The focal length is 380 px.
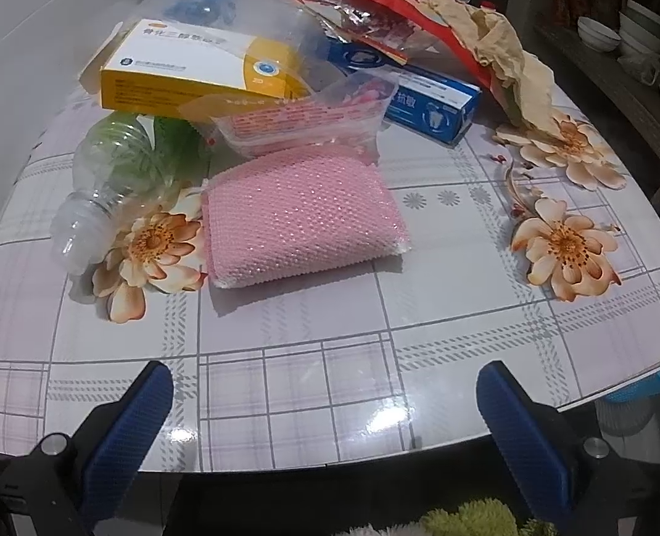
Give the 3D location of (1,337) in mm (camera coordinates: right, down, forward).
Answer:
(-216, 47, 176)

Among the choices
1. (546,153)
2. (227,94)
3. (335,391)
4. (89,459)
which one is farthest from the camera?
(546,153)

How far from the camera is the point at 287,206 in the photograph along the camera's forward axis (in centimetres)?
19.1

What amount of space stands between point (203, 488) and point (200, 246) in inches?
5.40

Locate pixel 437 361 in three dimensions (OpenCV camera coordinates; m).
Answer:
(0.052, 0.046, 0.176)

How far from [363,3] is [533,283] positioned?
0.231 m

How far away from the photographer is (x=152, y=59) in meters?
0.180

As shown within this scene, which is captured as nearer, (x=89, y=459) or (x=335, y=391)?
(x=89, y=459)

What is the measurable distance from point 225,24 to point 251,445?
27.0cm

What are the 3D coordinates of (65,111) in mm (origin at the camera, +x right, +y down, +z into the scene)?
(-287, -170, 311)

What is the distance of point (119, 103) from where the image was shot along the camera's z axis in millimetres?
185

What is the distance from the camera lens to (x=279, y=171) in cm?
20.5

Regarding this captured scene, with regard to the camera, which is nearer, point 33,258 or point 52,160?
point 33,258

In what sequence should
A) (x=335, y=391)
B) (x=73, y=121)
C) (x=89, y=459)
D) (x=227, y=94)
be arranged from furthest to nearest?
(x=73, y=121) > (x=227, y=94) > (x=335, y=391) > (x=89, y=459)

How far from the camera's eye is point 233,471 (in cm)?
14.9

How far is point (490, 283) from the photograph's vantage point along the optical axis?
19.9 centimetres

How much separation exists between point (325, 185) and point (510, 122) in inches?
7.73

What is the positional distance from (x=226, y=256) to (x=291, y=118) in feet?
0.285

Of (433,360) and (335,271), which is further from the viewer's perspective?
(335,271)

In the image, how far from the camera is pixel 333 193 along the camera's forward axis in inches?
7.73

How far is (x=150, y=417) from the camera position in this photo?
90 millimetres

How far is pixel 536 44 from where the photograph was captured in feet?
2.810

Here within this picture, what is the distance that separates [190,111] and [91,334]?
14.1 centimetres
